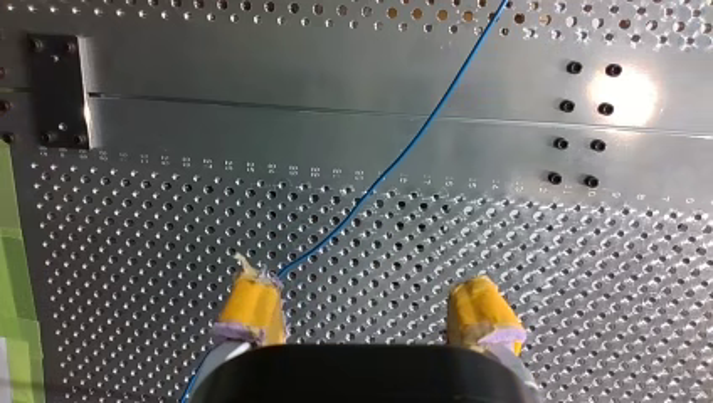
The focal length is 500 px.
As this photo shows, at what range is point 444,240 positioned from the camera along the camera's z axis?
460 mm

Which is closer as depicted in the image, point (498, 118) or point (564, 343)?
point (498, 118)

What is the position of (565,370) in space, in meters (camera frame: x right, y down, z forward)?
(0.199, 0.149, 0.489)

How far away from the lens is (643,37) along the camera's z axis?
1.287ft

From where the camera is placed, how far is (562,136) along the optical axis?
1.383ft

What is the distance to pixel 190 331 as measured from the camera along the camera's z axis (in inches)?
20.47

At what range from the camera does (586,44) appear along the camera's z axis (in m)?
0.398

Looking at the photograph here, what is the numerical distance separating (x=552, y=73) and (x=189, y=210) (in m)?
0.343

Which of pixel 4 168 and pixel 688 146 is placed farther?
pixel 4 168

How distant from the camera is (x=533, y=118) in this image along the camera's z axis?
0.419 metres

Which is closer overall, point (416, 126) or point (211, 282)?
point (416, 126)

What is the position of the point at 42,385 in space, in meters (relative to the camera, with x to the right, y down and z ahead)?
(-0.351, 0.189, 0.563)

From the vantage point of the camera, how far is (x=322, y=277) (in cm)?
48.5

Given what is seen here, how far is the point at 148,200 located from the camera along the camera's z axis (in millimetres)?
481

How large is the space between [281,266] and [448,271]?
15.8 centimetres

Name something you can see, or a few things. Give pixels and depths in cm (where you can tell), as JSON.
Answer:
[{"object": "thin blue cable", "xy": [404, 153]}, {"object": "perforated metal table", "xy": [589, 277], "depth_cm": 45.6}]

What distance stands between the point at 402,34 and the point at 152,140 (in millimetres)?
242

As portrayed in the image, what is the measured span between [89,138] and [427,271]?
0.333m
